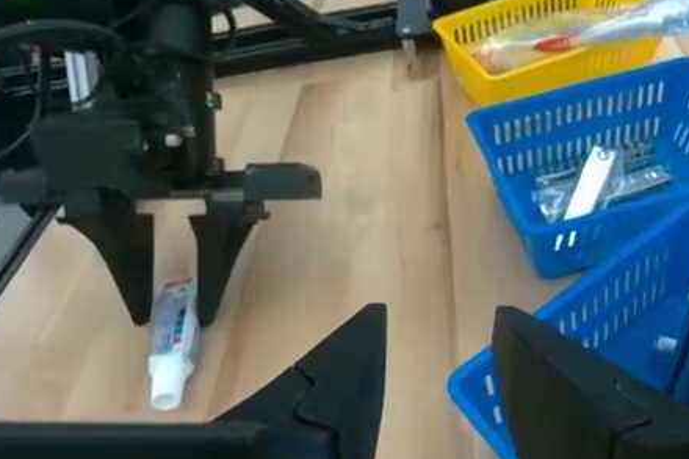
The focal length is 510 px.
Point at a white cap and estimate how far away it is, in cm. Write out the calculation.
Pixel: (171, 368)
Edge pixels: (168, 361), (168, 409)
Size in pixels = 409 − 361 = 48 px
Physical size ≈ 2.6 cm
Depth = focal length × physical size ÷ size in pixels = 510 × 2.6 ÷ 48 = 27.6 cm
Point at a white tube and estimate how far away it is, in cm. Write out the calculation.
Pixel: (174, 317)
Edge pixels: (152, 342), (196, 346)
Size in pixels = √((196 − 152)² + (346 − 342)²) = 44 px
Physical size ≈ 2.5 cm
Depth = focal length × physical size ÷ size in pixels = 510 × 2.5 ÷ 44 = 29.0 cm
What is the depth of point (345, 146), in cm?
41.7
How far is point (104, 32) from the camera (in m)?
0.256
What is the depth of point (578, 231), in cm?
25.5
